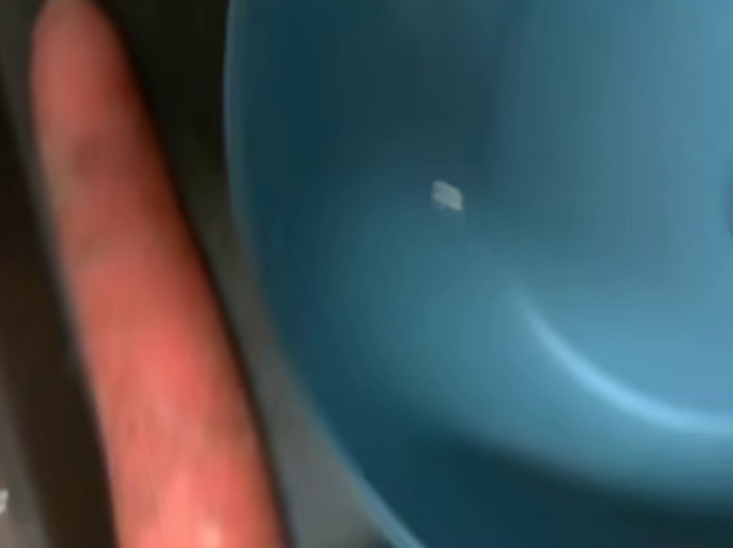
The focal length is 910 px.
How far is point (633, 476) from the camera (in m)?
0.19
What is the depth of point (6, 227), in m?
0.17
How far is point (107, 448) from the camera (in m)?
0.16
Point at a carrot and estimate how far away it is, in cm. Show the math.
Pixel: (197, 518)
Endpoints: (87, 366), (230, 338)
Span in the image = sqrt((230 - 87)^2 + (366 - 338)^2) = 146 px
Real span ≈ 2.5 cm
Distance from the camera = focal length * real span / span in the image = 910 * 2.5 / 146 = 15.6 cm
